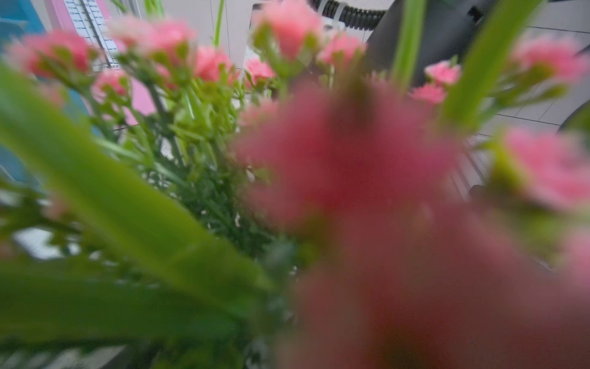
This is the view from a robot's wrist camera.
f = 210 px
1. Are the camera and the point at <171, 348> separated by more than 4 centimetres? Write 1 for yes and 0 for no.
1
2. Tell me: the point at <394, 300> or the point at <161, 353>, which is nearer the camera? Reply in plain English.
Of the point at <394, 300> and the point at <161, 353>, nearest the camera position is the point at <394, 300>.
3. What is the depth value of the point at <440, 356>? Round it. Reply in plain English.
Looking through the camera, the point at <440, 356> is about 4 centimetres away.
